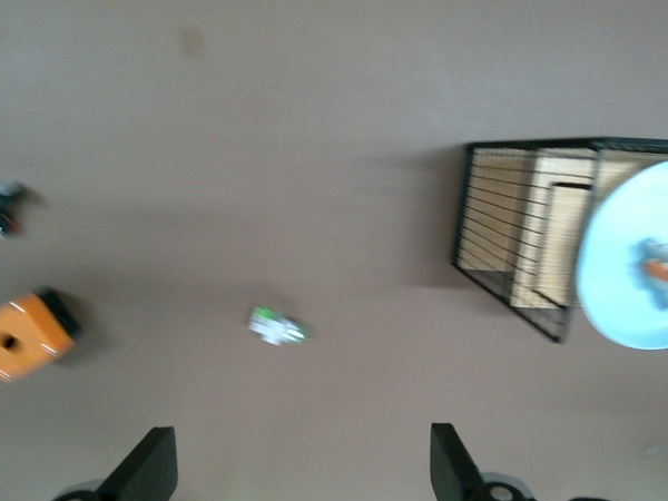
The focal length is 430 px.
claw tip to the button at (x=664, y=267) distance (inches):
16
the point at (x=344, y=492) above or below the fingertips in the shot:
below
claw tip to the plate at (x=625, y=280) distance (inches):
15
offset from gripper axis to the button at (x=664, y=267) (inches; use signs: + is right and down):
(12, -2)
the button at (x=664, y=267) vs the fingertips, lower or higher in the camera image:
higher
